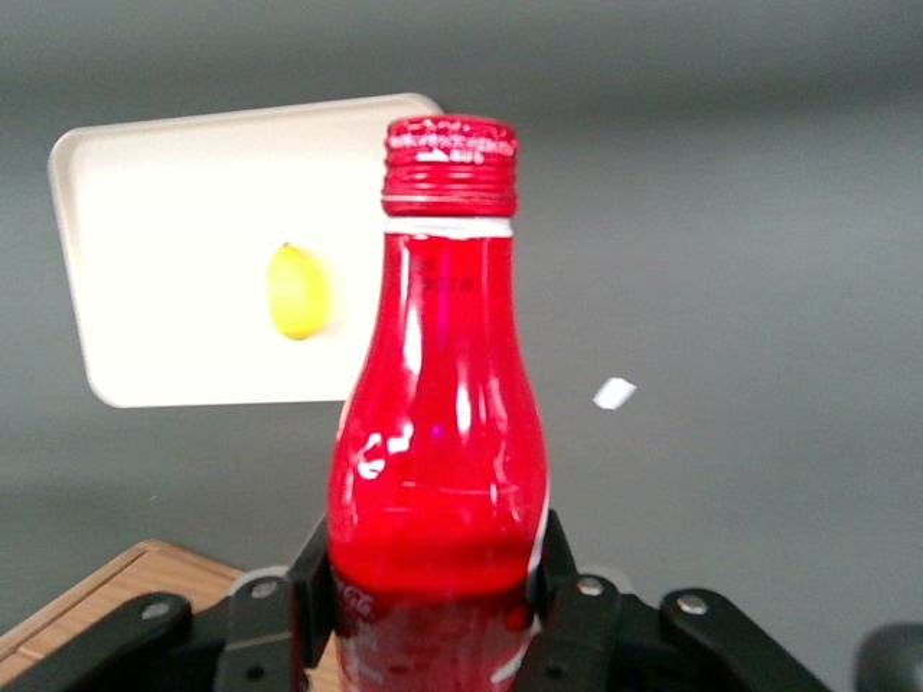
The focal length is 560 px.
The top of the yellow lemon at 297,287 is 5.2 cm above the tabletop.
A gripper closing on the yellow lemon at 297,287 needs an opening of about 4.9 cm.
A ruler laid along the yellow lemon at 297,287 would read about 8.0 cm.
